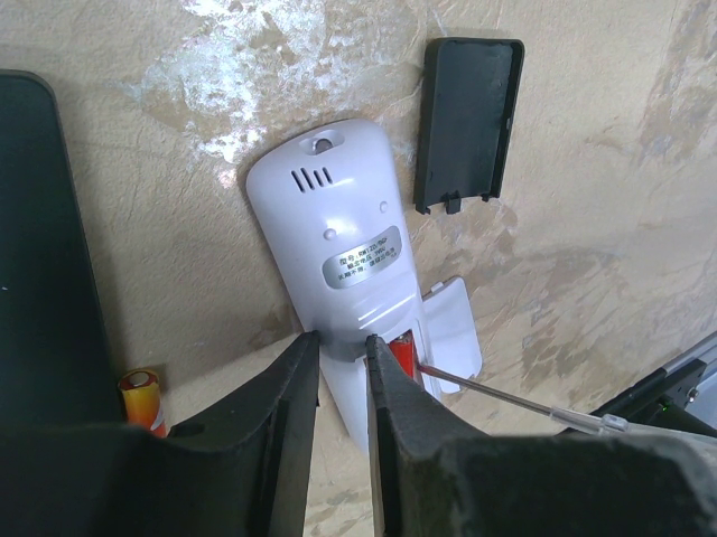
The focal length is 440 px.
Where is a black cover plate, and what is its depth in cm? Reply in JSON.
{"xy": [468, 123], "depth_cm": 15.2}
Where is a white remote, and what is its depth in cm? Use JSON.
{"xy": [336, 246], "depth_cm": 12.5}
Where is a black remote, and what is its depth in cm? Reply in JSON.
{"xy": [39, 246], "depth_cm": 9.3}
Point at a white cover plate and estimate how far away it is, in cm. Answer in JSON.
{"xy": [454, 330], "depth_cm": 19.9}
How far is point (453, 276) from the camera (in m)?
0.19
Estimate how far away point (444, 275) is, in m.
0.19
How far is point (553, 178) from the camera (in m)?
0.20
